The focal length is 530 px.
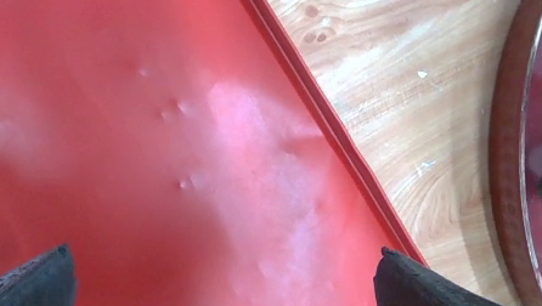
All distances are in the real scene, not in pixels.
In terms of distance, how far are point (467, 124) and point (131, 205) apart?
6.17 inches

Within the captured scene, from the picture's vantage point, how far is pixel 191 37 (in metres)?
0.204

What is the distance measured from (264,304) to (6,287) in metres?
0.127

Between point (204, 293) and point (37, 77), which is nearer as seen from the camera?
point (37, 77)

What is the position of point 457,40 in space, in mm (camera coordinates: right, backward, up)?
(84, -249, 50)

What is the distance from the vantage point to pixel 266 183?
21.4cm

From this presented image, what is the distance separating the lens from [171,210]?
200 millimetres

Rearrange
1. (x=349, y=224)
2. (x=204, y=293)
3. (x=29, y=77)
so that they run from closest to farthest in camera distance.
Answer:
(x=29, y=77) < (x=204, y=293) < (x=349, y=224)

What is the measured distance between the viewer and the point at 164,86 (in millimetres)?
200

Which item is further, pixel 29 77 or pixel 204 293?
pixel 204 293

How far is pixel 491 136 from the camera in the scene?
9.96 inches

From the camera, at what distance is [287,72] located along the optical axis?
0.716 ft

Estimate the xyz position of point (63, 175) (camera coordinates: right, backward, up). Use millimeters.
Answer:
(-75, -186, -8)

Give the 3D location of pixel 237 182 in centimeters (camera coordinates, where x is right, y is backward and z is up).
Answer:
(-1.4, -21.0, -1.2)

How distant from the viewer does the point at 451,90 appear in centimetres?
24.8

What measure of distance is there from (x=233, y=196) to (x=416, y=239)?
0.088m

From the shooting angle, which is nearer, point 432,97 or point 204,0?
point 204,0

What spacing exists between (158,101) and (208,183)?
0.122ft

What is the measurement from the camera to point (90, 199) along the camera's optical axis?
0.619ft

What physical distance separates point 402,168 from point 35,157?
153mm

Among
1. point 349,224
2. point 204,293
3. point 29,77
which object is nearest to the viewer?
point 29,77

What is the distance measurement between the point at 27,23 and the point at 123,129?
4.9 centimetres

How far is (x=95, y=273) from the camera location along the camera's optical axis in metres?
0.189
